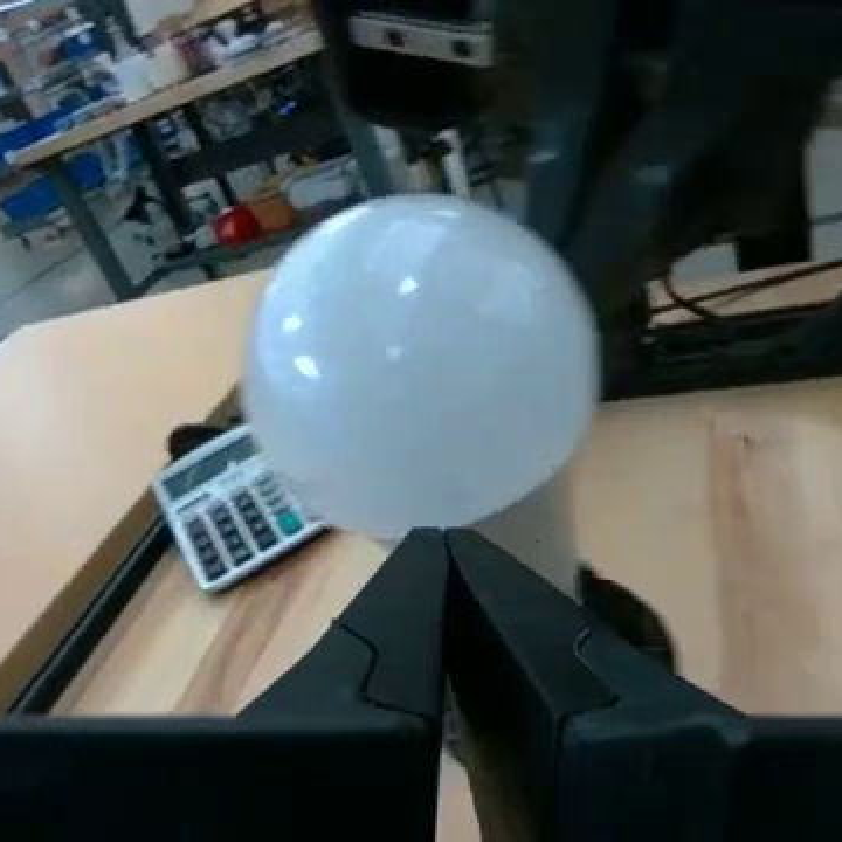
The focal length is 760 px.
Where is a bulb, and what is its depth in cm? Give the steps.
Position in the image: (422, 387)
Endpoints: (246, 368), (597, 368)
Size in pixels = 597 - 246 = 351 px
True size ≈ 5.8 cm
Depth = focal length · true size / size in pixels = 760 · 5.8 / 351 = 12.6 cm
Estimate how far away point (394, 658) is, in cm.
6.6
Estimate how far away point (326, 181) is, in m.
2.893
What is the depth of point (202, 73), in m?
2.551
